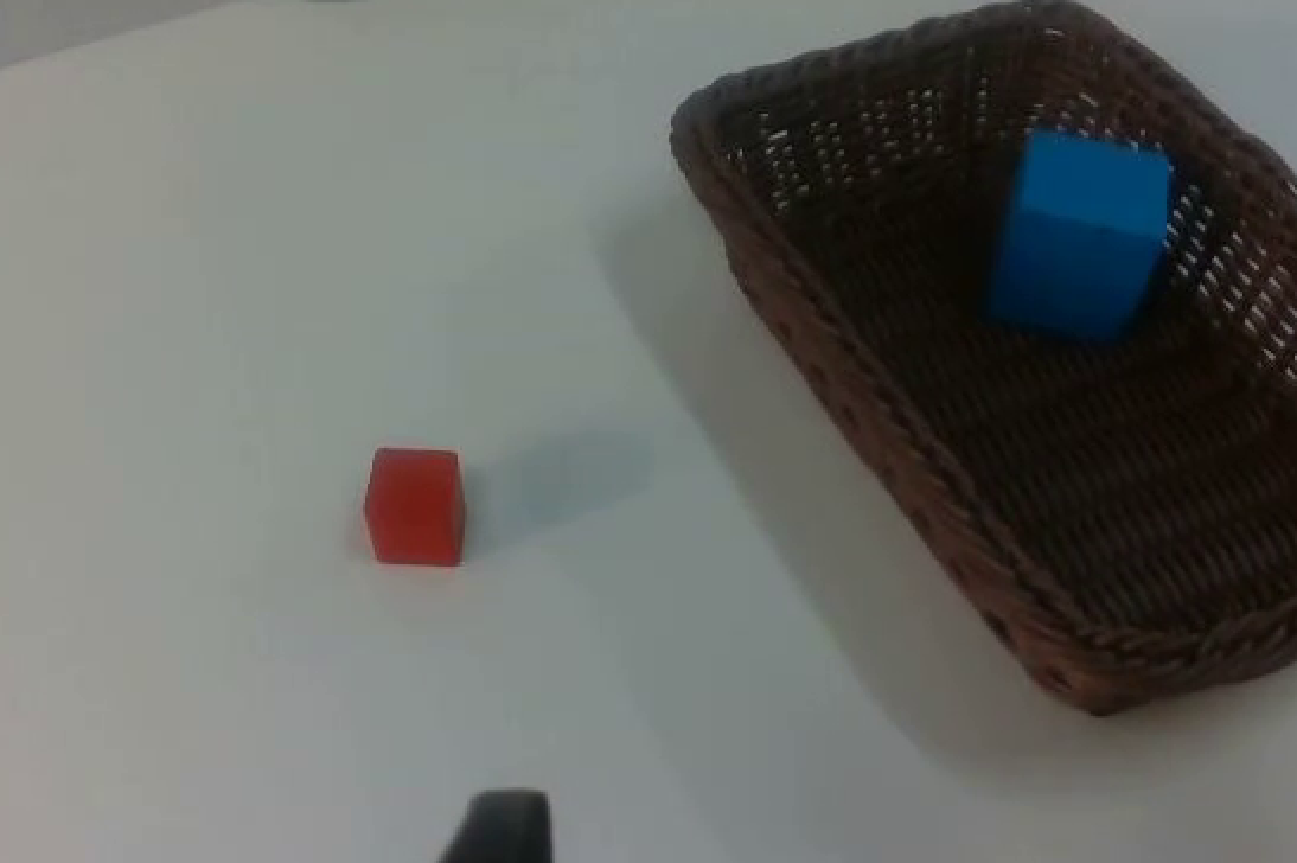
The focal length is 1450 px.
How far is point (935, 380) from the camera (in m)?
0.53
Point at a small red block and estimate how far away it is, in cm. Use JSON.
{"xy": [416, 506], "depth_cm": 47.8}
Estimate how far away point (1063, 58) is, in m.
0.58
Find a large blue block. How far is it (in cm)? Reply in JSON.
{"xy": [1080, 233], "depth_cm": 50.5}
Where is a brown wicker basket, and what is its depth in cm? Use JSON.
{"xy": [866, 404], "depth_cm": 45.4}
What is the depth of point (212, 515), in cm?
51.6
